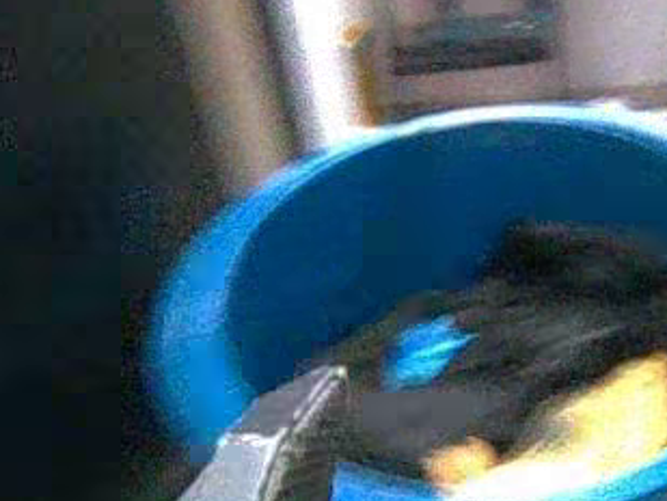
Operator: Distance of the point at <445, 407> from the lens?
Robot: 0.467 m, roughly.
Operator: Which one's further back, the point at <525, 331> or the point at <396, 299>?
Robot: It would be the point at <396, 299>.
Operator: Is the point at <273, 258> more distant from the camera than 0.3 m?
Robot: yes
